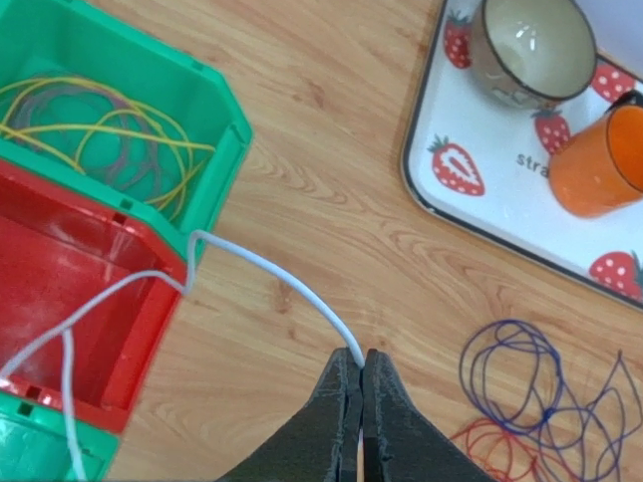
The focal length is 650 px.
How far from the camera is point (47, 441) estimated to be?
0.420 metres

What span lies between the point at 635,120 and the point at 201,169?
39.8cm

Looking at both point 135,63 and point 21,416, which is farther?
point 135,63

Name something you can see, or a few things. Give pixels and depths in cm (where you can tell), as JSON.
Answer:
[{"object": "green bin", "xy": [111, 42], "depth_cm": 45.1}, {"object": "white cable", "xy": [296, 284]}]

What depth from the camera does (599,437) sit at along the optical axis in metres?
0.580

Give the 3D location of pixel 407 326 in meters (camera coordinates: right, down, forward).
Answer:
(0.073, 0.073, 0.542)

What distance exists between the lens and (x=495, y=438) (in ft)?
1.775

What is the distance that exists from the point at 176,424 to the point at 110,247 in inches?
5.19

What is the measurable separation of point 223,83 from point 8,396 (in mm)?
243

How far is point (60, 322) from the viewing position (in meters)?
0.449

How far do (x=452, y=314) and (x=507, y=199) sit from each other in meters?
0.134

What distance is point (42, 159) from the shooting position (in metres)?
0.399

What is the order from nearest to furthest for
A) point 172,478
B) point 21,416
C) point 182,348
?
point 21,416 → point 172,478 → point 182,348

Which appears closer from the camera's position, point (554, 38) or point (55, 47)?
point (55, 47)

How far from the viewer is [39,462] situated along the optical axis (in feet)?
1.365

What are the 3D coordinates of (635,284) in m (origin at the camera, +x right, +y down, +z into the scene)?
(0.324, 0.044, 0.644)

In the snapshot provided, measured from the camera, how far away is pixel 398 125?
59.7 centimetres

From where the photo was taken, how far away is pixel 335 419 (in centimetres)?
9.9
